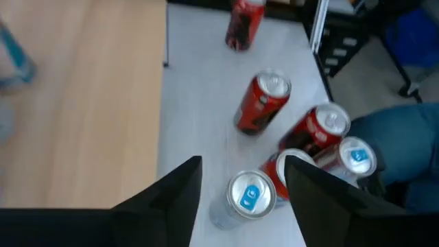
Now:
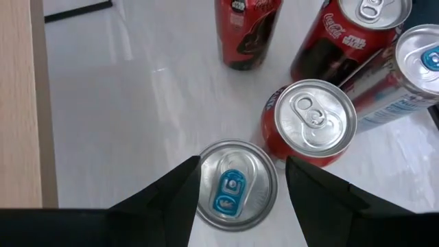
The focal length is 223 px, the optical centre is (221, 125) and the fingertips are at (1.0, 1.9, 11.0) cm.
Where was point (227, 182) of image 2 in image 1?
[249, 191]
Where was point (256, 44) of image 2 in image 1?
[263, 122]
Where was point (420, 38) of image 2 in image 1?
[352, 143]
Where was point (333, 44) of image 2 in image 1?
[309, 135]
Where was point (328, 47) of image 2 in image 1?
[306, 136]
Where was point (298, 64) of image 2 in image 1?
[285, 140]
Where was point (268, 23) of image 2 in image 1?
[275, 113]
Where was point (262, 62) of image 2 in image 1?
[261, 133]
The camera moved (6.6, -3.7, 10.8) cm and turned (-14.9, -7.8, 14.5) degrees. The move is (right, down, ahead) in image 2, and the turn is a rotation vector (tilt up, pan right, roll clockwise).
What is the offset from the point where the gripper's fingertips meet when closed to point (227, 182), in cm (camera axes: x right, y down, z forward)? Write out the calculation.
Same point in image 1: (249, 191)
Lens distortion: small
Corrected for the turn = (249, 191) rotated by (14.9, 7.8, -14.5) degrees = (287, 120)
Parallax in y = 120 - 182 = -62 px
Pixels from centre = 120 - 125 = -5 px
Depth = (focal length * move down - pixels from centre * move ahead) / parallax = (223 * (-3.7) - (-5) * 10.8) / (-62) = (-825.1 - (-54)) / (-62) = -771.1 / (-62) = 12.4 cm
Right of the camera = (x - centre x) * depth / focal length = (227 - 221) * 12.4 / 223 = 0.3 cm
Down from the camera = (y - centre y) * depth / focal length = (182 - 125) * 12.4 / 223 = 3.2 cm
From the fingertips = (right, down, depth) - fingertips = (0.3, 3.2, 12.4) - (1.0, 1.9, 11.0) = (-0.7, 1.3, 1.4) cm
Would the fingertips close on that exact spot? maybe
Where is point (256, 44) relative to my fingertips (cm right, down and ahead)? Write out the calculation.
Same point in image 1: (263, 122)
Lens distortion: small
Corrected for the turn = (263, 122) rotated by (14.9, 7.8, -14.5) degrees = (288, 46)
Parallax in x = 288 - 256 = 32 px
Pixels from centre = 288 - 221 = 67 px
Depth = (focal length * move right - pixels from centre * move ahead) / parallax = (223 * 6.6 - 67 * 10.8) / 32 = (1471.8 - 723.6) / 32 = 748.2 / 32 = 23.4 cm
Right of the camera = (x - centre x) * depth / focal length = (256 - 221) * 23.4 / 223 = 3.7 cm
Down from the camera = (y - centre y) * depth / focal length = (44 - 125) * 23.4 / 223 = -8.5 cm
From the fingertips = (right, down, depth) - fingertips = (3.7, -8.5, 23.4) - (1.0, 1.9, 11.0) = (2.7, -10.4, 12.4) cm
Would the fingertips close on that exact spot? no
